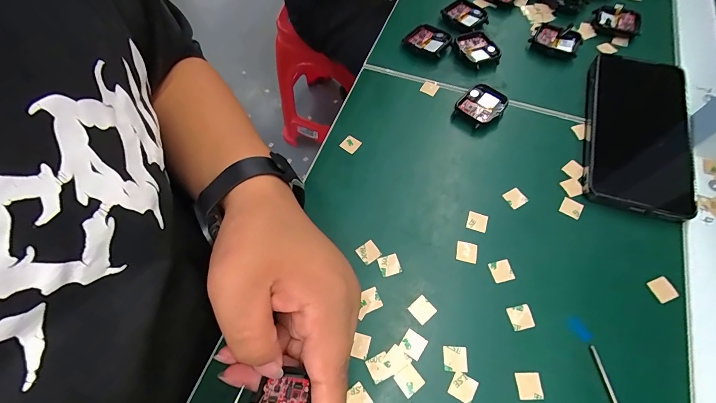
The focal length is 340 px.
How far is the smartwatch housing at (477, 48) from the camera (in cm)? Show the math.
Endpoints: (459, 56), (496, 45)
Real size ≈ 4.0 cm
Size in the image = √((496 − 459)² + (56 − 45)²) = 39 px
Distance from the camera = focal length × real size ÷ size in the image = 340 × 4.0 ÷ 39 = 34.9 cm
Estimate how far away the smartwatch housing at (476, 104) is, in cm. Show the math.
Endpoints: (461, 96), (499, 117)
Real size ≈ 4.0 cm
Size in the image = √((499 − 461)² + (117 − 96)²) = 43 px
Distance from the camera = focal length × real size ÷ size in the image = 340 × 4.0 ÷ 43 = 31.6 cm
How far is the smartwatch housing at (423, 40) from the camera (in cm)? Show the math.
Endpoints: (409, 32), (446, 47)
Real size ≈ 4.2 cm
Size in the image = √((446 − 409)² + (47 − 32)²) = 40 px
Distance from the camera = focal length × real size ÷ size in the image = 340 × 4.2 ÷ 40 = 35.7 cm
